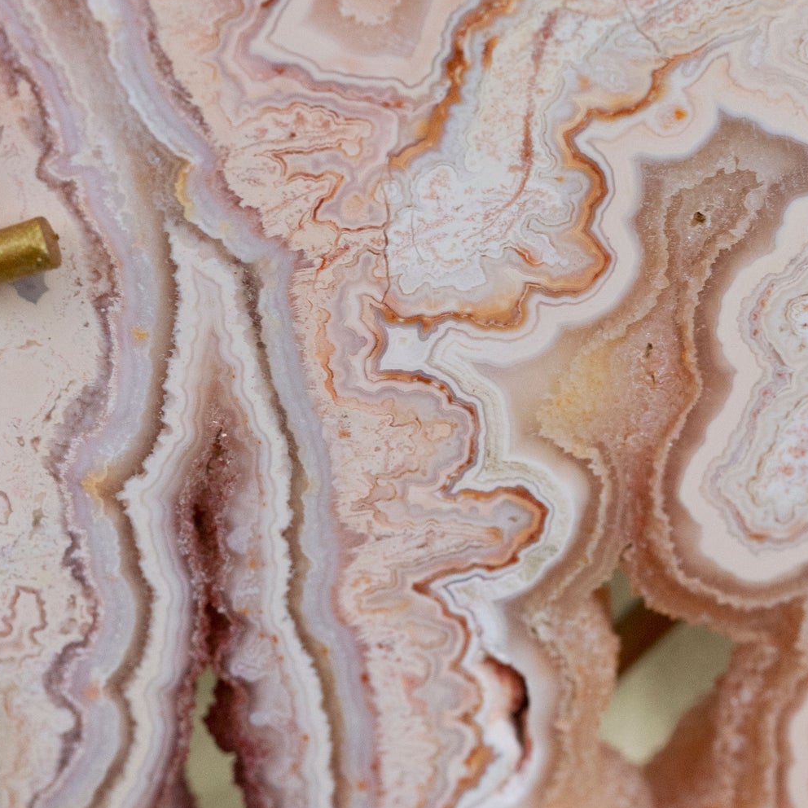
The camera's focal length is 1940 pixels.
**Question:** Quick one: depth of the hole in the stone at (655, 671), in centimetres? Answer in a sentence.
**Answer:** From the viewpoint of this photo, the hole in the stone at (655, 671) is 18.5 cm away.

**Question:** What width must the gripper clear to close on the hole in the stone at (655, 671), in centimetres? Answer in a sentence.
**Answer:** From the image, the width of the hole in the stone at (655, 671) is estimated at 1.0 cm.

